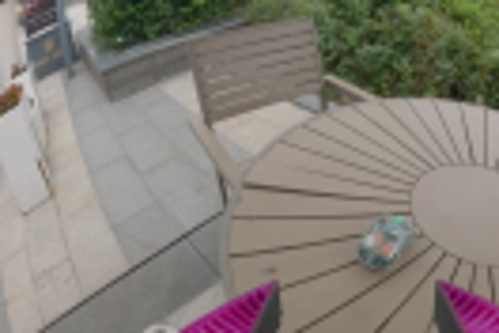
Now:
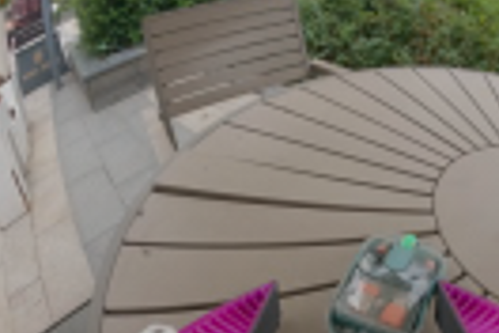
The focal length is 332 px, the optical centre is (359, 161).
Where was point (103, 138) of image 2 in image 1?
[123, 128]
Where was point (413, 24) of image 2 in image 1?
[414, 35]
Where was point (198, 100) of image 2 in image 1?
[234, 109]
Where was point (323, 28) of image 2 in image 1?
[331, 33]
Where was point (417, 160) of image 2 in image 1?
[402, 171]
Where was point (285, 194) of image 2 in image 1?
[326, 191]
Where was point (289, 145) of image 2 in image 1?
[324, 160]
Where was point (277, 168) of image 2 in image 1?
[320, 175]
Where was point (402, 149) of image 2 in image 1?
[394, 165]
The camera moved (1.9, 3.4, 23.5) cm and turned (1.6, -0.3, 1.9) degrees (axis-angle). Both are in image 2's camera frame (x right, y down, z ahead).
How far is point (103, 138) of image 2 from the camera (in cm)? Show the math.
In image 1: (123, 128)
Lens distortion: too large to triangulate
Estimated depth ≈ 177.2 cm
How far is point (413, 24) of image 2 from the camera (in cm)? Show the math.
In image 1: (414, 35)
Lens distortion: too large to triangulate
Estimated depth ≈ 191.6 cm
